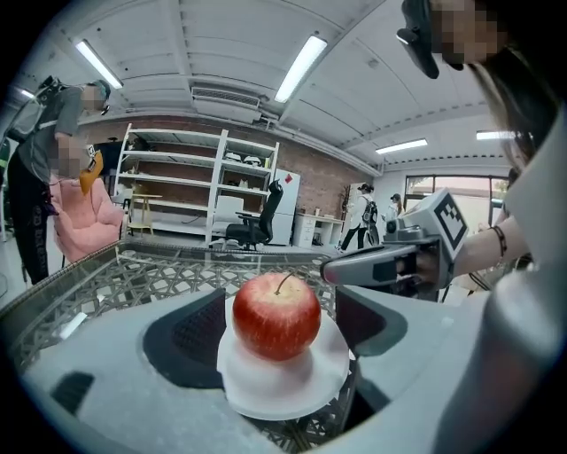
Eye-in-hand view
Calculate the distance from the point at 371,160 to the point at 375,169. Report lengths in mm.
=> ~385 millimeters
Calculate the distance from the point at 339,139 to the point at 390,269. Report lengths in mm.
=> ~4167 millimeters
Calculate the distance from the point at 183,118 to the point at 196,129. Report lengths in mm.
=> ~473 millimeters
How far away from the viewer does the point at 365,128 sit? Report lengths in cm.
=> ~242.0 centimeters
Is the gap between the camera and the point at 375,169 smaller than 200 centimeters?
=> no
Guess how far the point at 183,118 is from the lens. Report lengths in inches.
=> ~84.6 inches
